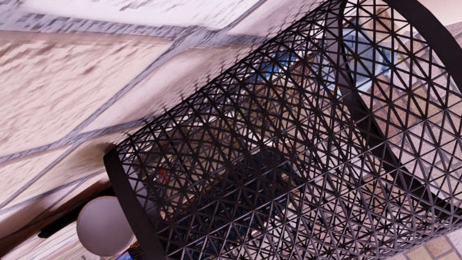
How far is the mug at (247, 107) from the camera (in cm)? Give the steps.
Opposite edges: (179, 120), (311, 97)
True size across the view ≈ 15.0 cm
Apparent size = √((311 − 179)² + (120 − 97)²) = 134 px
Focal length ≈ 560 px
Distance = focal length × true size ÷ apparent size = 560 × 15.0 ÷ 134 = 62.7 cm
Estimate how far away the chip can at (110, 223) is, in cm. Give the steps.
Opposite edges: (91, 200), (117, 255)
True size across the view ≈ 7.4 cm
Apparent size = √((117 − 91)² + (255 − 200)²) = 61 px
Distance = focal length × true size ÷ apparent size = 560 × 7.4 ÷ 61 = 67.9 cm
